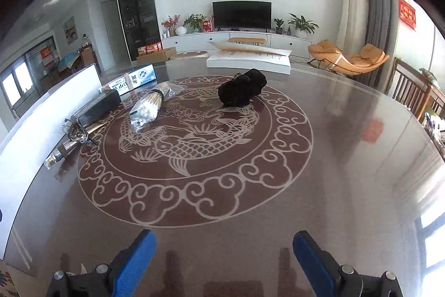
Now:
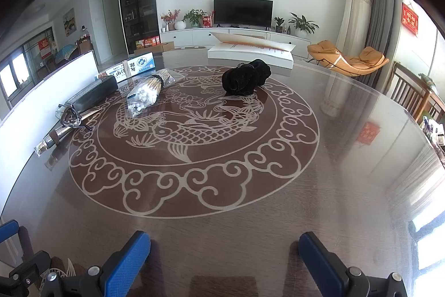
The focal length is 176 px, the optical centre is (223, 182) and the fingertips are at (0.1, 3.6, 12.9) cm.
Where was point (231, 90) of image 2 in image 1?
[227, 103]
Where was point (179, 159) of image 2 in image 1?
[179, 173]
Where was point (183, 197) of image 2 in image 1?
[183, 208]
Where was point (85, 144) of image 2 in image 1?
[93, 158]
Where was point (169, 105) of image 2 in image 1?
[169, 119]
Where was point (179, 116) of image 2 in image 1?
[179, 130]
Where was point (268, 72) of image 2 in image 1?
[264, 82]
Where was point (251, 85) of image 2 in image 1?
[246, 97]
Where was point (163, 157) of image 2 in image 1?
[164, 171]
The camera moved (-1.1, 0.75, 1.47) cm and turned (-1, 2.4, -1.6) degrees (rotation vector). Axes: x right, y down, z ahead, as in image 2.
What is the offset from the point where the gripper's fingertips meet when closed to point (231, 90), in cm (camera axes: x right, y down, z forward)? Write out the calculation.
Match in image 1: (227, 103)
Lens distortion: too large to triangulate
Depth by eye ≈ 22.1 cm
Right of the camera ≈ 1.1 cm
Down from the camera ≈ -12.8 cm
Offset = (right, down, depth) − fingertips = (1.1, -12.8, 22.1) − (0.1, 3.6, 12.9) = (1.0, -16.4, 9.2) cm
Between the fingers? no
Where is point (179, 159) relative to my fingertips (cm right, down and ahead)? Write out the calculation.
Match in image 1: (179, 173)
Lens distortion: small
With the camera's turn undone = (179, 173) rotated by (1, -2.4, 1.6) degrees = (171, 168)
Parallax in y = 168 − 159 = 9 px, too small to triangulate
Depth by eye ≈ 15.9 cm
Right of the camera = (x − centre x) × depth / focal length = (179 − 223) × 15.9 / 176 = -4.0 cm
Down from the camera = (y − centre y) × depth / focal length = (159 − 182) × 15.9 / 176 = -2.1 cm
Offset = (right, down, depth) − fingertips = (-4.0, -2.1, 15.9) − (0.1, 3.6, 12.9) = (-4.1, -5.7, 3.0) cm
Between the fingers? no
